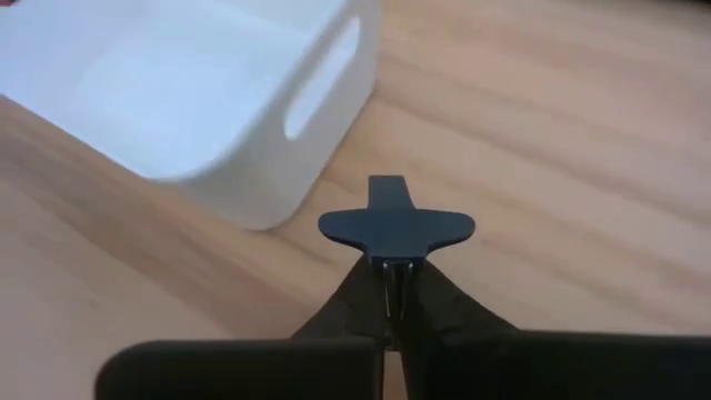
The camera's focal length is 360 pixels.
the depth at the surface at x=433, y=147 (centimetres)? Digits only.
19.2
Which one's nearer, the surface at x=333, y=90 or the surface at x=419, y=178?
surface at x=333, y=90
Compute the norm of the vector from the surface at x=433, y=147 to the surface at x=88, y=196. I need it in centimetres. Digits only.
20.0
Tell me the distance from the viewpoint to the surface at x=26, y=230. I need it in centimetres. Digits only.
20.5
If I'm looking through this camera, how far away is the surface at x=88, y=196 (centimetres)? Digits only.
20.8
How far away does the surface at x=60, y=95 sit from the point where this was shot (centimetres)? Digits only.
22.4
